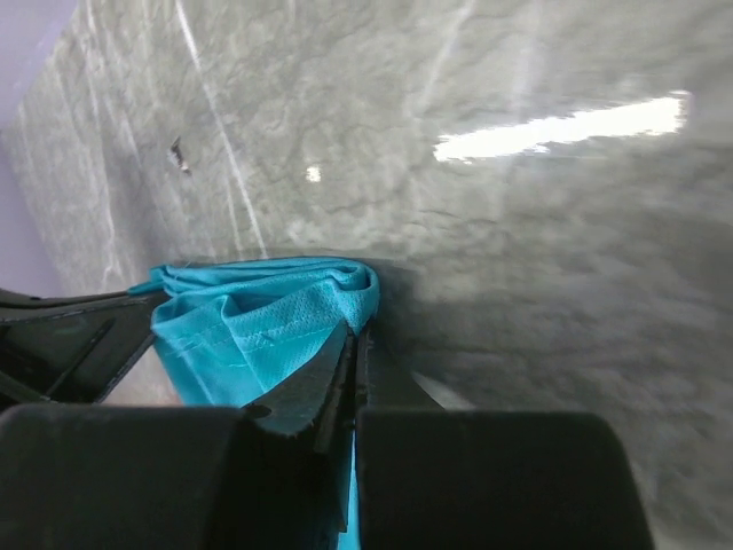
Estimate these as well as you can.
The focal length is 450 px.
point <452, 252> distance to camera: 11.7 cm
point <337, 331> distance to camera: 12.9 cm
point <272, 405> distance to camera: 7.9 cm
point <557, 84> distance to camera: 8.6 cm
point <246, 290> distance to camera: 18.7 cm
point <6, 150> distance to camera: 54.8 cm
